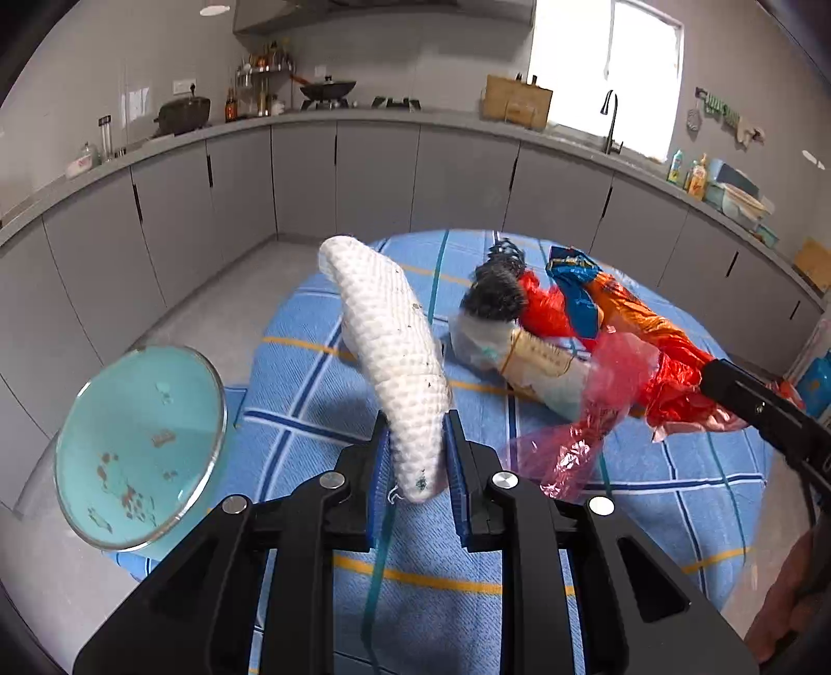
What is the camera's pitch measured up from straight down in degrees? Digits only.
52
